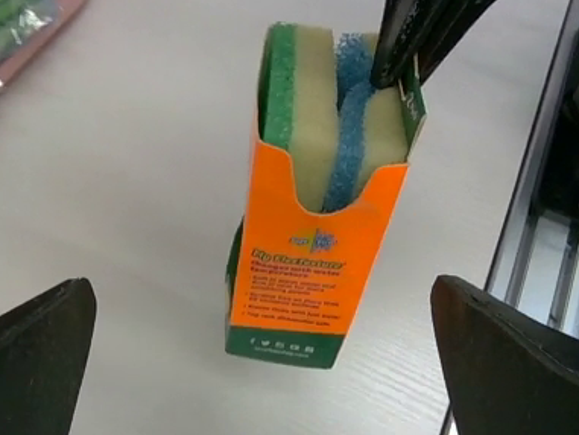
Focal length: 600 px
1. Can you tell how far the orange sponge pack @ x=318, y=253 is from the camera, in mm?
199
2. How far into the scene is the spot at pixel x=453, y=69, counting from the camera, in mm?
479
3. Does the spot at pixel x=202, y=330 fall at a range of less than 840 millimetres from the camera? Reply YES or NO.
YES
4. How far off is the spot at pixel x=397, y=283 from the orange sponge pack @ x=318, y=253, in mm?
199
